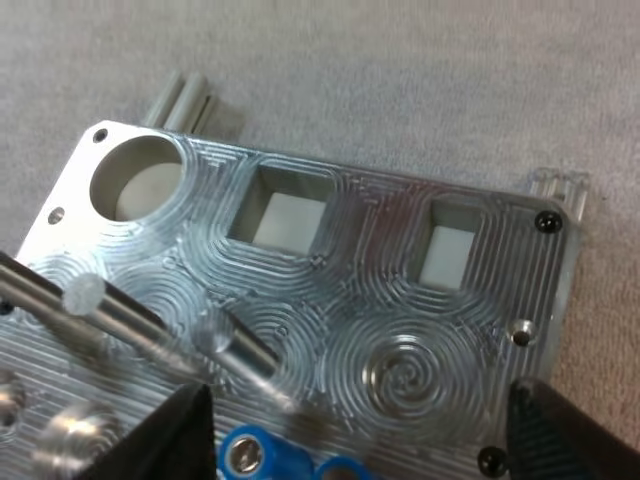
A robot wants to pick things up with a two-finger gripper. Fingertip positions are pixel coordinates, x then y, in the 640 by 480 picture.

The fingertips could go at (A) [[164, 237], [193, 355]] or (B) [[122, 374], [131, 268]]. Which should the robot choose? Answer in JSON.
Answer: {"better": "B", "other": "slips"}

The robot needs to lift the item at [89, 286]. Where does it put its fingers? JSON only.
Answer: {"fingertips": [[98, 362], [156, 280]]}

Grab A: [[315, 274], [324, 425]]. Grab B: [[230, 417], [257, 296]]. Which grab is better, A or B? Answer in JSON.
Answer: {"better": "B", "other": "misses"}

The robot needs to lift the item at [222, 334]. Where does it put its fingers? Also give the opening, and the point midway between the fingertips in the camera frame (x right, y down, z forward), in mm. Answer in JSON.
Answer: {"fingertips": [[211, 397], [276, 314]], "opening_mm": 39, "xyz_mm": [-32, 40, 234]}

